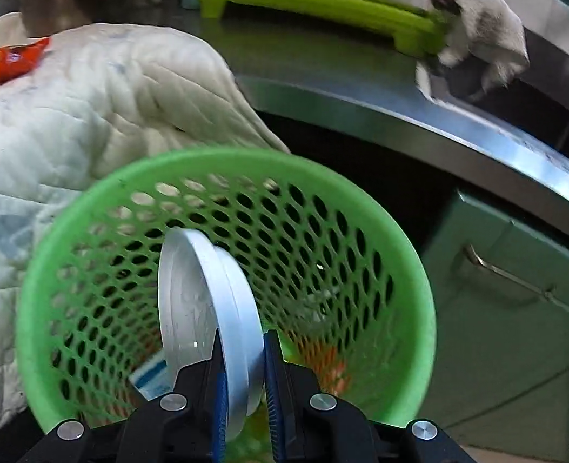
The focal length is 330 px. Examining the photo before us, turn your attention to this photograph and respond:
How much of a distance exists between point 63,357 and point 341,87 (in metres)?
0.296

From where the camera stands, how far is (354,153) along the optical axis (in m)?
0.296

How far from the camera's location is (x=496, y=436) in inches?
21.57

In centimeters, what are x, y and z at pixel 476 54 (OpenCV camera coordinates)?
(23.0, -20.7, 30.3)

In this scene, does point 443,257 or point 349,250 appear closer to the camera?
point 349,250

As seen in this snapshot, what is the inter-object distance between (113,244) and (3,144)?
0.128 metres

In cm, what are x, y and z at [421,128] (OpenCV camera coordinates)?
(10.9, -8.1, 23.7)

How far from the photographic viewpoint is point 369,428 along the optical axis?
6.6 centimetres

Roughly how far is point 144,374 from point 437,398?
490mm

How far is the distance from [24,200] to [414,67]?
42.2 centimetres

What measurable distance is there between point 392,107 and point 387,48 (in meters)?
0.210

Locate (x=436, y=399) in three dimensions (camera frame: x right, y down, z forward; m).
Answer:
(0.282, 0.288, 0.494)

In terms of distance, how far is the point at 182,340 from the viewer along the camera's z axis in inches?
6.80

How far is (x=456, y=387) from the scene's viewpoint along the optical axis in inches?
17.77

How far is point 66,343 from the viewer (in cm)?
19.2

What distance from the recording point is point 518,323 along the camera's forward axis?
322 mm

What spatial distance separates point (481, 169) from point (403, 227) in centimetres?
11.1

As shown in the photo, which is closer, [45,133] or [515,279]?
[45,133]

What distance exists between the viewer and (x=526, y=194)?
230mm

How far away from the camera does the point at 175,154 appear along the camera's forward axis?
26.8 centimetres

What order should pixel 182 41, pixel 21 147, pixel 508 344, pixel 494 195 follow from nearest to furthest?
pixel 21 147 < pixel 494 195 < pixel 182 41 < pixel 508 344

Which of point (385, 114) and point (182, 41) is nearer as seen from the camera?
point (385, 114)

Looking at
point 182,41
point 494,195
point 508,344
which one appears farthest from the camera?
point 508,344
